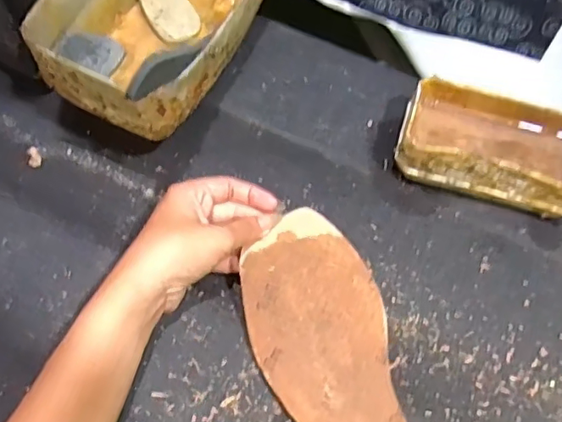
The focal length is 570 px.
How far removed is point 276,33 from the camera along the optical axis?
1.553 feet

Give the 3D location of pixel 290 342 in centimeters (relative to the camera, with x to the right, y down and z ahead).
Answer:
(0.5, 8.1, 35.3)

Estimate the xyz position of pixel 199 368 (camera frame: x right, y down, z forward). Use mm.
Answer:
(-51, 98, 353)

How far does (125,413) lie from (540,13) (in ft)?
1.519

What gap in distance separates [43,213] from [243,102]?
0.172 metres

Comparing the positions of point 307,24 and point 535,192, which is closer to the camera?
point 535,192

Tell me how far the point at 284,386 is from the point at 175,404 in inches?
2.65

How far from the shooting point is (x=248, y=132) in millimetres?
439

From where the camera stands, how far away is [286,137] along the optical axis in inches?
17.03

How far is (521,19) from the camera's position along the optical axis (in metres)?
0.515

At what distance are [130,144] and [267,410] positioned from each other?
0.241 m

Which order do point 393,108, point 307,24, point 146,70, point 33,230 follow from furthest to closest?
1. point 307,24
2. point 393,108
3. point 33,230
4. point 146,70

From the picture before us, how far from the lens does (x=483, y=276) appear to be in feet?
1.344

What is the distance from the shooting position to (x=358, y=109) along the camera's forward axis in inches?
17.59

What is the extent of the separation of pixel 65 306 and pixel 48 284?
0.020 m

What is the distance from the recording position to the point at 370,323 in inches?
14.33

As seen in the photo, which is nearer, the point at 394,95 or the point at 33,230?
the point at 33,230

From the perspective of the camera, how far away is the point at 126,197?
439 mm

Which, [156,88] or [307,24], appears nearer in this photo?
[156,88]

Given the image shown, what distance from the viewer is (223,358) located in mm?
357

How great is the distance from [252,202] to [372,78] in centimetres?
15.0

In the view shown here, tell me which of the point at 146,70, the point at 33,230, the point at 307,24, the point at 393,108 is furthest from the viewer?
the point at 307,24

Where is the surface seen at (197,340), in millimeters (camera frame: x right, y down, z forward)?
(-54, 83, 361)
